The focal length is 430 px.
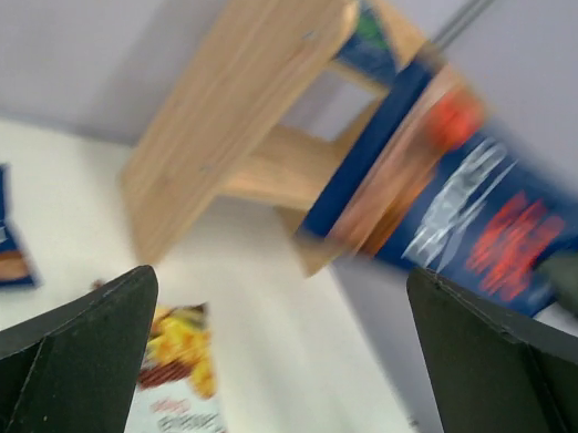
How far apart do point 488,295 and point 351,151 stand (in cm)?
14.0

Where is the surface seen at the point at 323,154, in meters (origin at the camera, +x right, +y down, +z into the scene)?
(0.068, -0.120, 0.843)

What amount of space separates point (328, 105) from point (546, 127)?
43.5 cm

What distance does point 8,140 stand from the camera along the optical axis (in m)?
0.653

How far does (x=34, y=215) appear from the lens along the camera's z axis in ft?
1.980

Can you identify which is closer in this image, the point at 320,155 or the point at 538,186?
the point at 538,186

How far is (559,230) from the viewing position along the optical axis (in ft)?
0.961

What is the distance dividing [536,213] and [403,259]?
0.097 meters

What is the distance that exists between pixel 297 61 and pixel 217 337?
1.406 feet

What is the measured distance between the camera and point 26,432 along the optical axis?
2.95 inches

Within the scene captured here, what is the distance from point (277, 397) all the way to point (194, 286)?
8.71 inches

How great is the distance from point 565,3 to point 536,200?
72.5cm

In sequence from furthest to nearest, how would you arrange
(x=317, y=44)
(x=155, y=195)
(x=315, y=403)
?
1. (x=315, y=403)
2. (x=155, y=195)
3. (x=317, y=44)

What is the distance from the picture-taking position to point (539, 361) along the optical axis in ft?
0.245

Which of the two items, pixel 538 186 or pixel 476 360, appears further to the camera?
pixel 538 186

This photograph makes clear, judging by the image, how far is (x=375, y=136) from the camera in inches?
10.42

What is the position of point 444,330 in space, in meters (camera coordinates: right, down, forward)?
(0.043, 0.032, 0.118)

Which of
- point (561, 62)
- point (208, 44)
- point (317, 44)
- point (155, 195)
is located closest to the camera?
point (317, 44)

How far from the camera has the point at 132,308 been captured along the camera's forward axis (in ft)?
0.414

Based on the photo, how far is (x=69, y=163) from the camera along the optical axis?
27.64 inches

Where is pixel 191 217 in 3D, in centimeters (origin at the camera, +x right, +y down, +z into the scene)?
(-13.3, 0.2, 58.8)

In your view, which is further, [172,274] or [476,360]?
[172,274]

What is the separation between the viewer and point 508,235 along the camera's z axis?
0.288 meters
